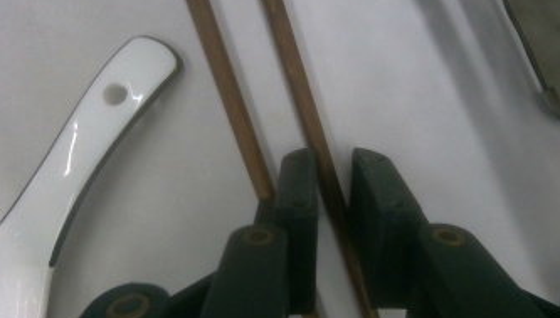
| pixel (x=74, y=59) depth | 0.113 m |
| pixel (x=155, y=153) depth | 0.113 m |
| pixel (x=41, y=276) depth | 0.104 m |
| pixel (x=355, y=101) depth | 0.109 m |
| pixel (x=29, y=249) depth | 0.103 m |
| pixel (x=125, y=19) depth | 0.112 m |
